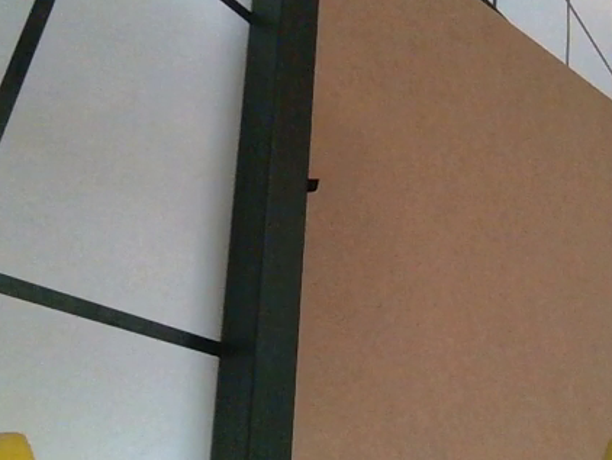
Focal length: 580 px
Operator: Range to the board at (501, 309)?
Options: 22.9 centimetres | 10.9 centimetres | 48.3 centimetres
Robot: 22.9 centimetres
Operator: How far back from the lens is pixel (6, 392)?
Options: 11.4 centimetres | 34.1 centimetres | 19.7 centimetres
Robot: 11.4 centimetres
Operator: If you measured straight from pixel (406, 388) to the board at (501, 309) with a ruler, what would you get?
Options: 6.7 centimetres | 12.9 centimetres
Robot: 6.7 centimetres
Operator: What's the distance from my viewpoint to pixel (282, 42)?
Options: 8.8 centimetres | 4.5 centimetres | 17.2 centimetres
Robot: 17.2 centimetres
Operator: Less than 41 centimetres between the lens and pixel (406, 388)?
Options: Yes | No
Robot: Yes
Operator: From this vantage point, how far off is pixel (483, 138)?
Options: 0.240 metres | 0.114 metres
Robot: 0.240 metres
